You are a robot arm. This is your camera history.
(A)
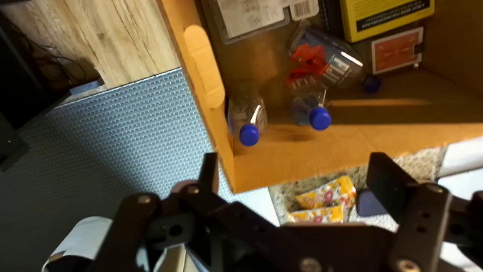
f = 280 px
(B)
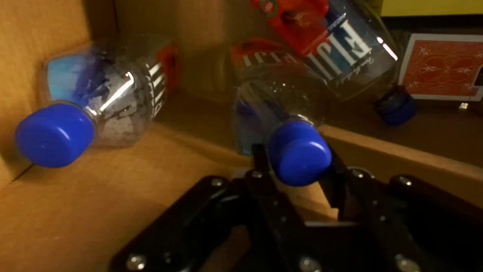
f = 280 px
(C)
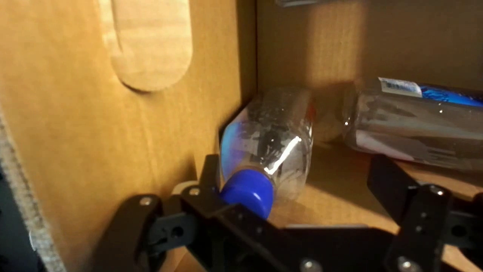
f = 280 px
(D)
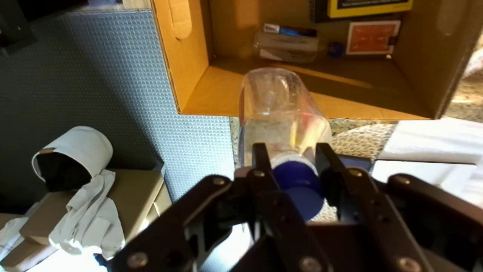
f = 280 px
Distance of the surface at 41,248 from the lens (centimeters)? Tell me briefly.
179cm or so.
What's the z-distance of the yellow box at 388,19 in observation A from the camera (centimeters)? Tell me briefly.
It's 47cm away.
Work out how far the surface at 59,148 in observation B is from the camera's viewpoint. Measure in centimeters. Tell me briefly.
About 14cm from the camera.
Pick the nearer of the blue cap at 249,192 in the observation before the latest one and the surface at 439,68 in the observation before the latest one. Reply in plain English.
The blue cap at 249,192 in the observation before the latest one, by the look of it.
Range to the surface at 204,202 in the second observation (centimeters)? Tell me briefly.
11cm or so.
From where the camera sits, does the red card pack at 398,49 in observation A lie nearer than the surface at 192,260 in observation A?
Yep.
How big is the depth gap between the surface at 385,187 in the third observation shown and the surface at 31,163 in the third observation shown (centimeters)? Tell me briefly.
It's 7cm deeper.
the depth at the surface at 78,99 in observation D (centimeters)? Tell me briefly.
It's about 182cm away.
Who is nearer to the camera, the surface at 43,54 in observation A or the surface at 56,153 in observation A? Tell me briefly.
The surface at 43,54 in observation A is closest.
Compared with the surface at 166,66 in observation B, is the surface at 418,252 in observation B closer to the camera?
Yep.
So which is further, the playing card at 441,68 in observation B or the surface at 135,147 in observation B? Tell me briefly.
The playing card at 441,68 in observation B is further.
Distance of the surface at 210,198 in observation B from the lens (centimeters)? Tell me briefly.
It's about 11cm away.
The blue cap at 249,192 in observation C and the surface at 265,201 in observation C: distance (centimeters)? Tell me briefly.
roughly 1cm
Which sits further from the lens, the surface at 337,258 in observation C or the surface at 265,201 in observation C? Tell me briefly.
The surface at 265,201 in observation C is further.
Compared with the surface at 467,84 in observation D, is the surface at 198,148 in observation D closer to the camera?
Nope.
